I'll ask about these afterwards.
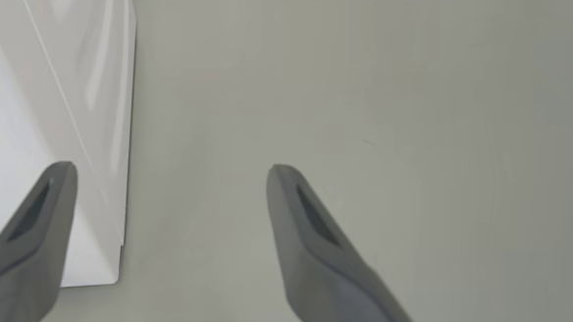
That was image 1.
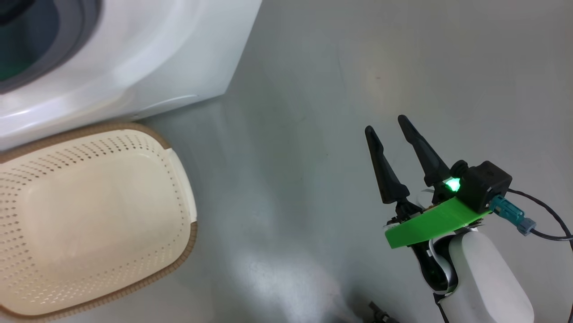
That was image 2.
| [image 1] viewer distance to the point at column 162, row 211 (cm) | 47 |
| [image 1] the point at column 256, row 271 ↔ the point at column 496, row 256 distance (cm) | 20 |
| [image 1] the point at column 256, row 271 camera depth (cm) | 44 |
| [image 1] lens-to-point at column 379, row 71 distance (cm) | 61 |
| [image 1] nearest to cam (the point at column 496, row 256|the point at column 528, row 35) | point at column 496, row 256 |
